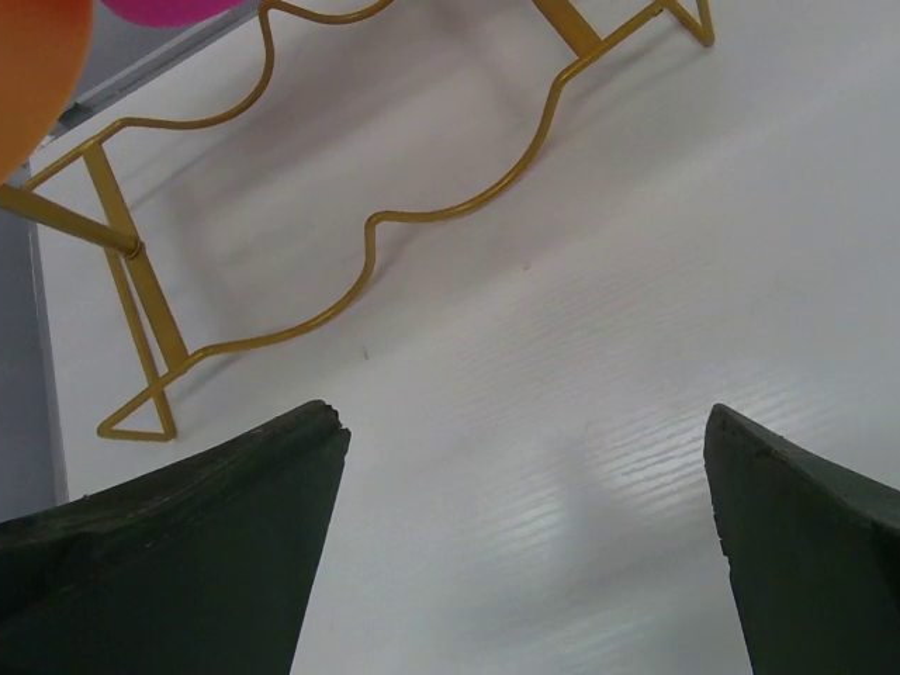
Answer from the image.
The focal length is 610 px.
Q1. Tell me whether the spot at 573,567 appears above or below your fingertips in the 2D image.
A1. Below.

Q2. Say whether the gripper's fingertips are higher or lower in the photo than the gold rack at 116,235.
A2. Lower.

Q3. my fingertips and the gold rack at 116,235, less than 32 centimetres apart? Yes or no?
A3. Yes.

